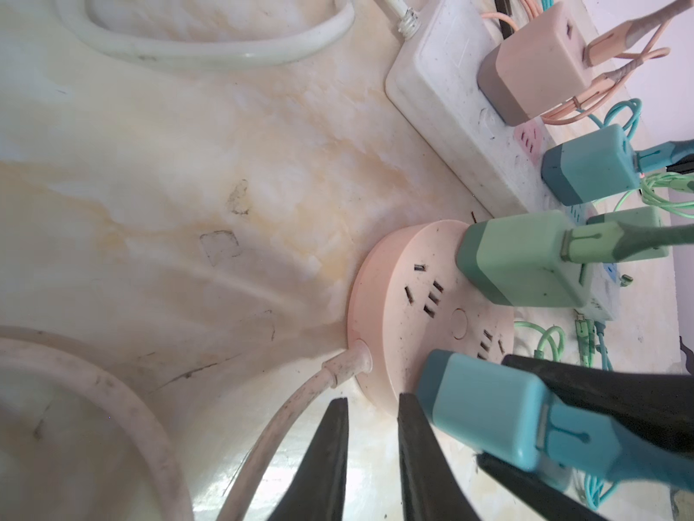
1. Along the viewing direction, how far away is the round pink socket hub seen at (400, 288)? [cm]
Around 12.6 centimeters.
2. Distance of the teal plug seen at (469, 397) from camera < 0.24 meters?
yep
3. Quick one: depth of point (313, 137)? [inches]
The camera is 5.5 inches from point (313, 137).
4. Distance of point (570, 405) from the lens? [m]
Looks like 0.096 meters.
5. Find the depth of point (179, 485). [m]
About 0.098 meters.
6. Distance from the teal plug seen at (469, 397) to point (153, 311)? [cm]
Looks like 11.3 centimeters.
